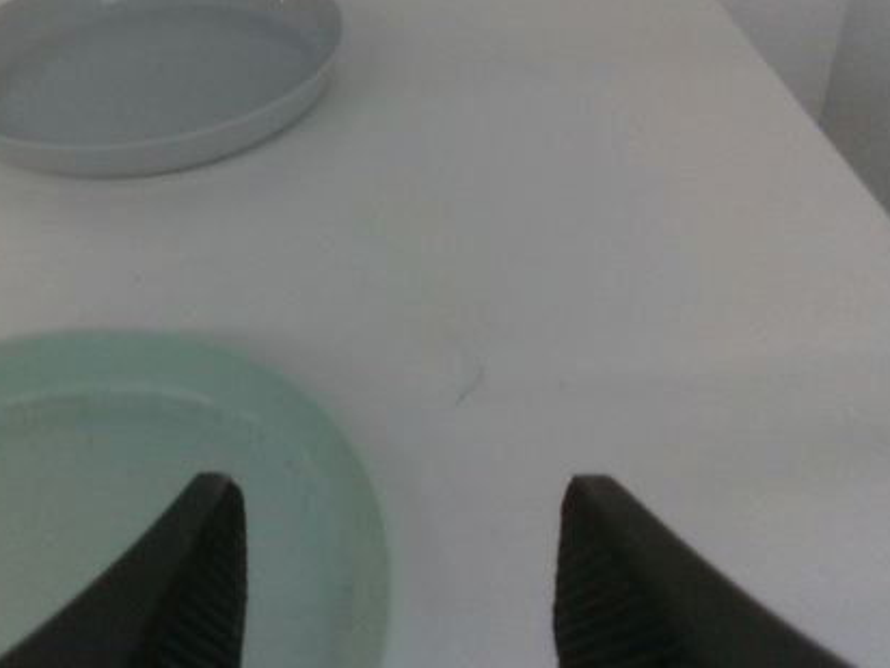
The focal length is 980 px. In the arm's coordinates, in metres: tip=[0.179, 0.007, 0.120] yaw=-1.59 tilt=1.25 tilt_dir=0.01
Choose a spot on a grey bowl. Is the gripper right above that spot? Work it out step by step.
Grey bowl: pixel (141, 65)
Going straight down, the gripper lands: below the image
Error right in the image ≈ -0.121 m
Error up in the image ≈ 0.362 m
Image right, in the arm's axes = (cos(yaw), sin(yaw)) = (cos(-1.59), sin(-1.59)) = (-0.019, -1.000)
Image up, in the arm's axes = (-sin(yaw), cos(yaw)) = (1.000, -0.019)
Move = error right × image right + error up × image up = -0.121 × (-0.019, -1.000) + 0.362 × (1.000, -0.019) = (0.364, 0.114) m
Goal = tip + move = (0.179, 0.007) + (0.364, 0.114) = (0.543, 0.121) m
Distance to move = √(0.364² + 0.114²) = 0.381 m
Lined up (within 0.02 m)? 0.381 ≥ 0.02, so no
